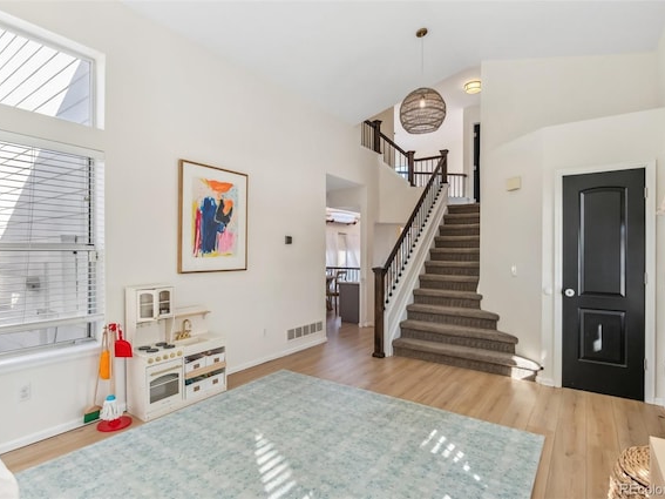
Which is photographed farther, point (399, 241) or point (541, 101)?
point (399, 241)

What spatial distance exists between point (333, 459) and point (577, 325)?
9.42 ft

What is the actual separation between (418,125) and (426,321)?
8.75 ft

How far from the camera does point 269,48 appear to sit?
4.12m

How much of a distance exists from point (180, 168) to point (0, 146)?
53.8 inches

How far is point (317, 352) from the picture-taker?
5.11 m

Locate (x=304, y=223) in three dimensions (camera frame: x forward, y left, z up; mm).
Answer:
(5282, 408, 369)

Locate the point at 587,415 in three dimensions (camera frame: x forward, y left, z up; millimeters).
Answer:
(3240, -2170, -1413)

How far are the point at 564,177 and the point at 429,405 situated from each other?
2.66 metres

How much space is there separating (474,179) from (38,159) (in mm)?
8555

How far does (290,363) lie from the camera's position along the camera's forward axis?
15.1ft

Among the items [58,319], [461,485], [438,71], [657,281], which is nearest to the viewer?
[461,485]

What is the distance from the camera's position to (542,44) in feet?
14.2

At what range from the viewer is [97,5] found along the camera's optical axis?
9.69 ft

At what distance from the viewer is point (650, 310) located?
3.48 metres

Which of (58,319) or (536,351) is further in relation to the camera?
(536,351)

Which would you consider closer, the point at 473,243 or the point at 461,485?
the point at 461,485

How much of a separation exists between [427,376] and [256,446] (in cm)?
227

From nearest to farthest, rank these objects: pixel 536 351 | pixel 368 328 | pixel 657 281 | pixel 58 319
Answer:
pixel 58 319 → pixel 657 281 → pixel 536 351 → pixel 368 328

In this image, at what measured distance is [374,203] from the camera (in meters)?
6.92

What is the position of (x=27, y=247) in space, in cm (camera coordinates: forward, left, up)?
(264, 223, 2)

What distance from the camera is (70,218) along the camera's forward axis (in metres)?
2.91

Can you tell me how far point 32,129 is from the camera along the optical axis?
260 centimetres
